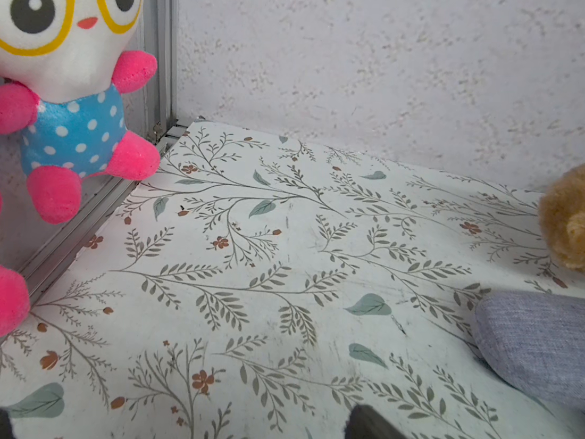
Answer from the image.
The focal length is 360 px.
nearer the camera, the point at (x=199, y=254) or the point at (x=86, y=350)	the point at (x=86, y=350)
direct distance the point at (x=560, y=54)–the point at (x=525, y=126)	6.3 centimeters
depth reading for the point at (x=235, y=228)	30.3 centimeters
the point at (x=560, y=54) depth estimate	40.1 centimeters
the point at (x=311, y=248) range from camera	30.3 centimeters
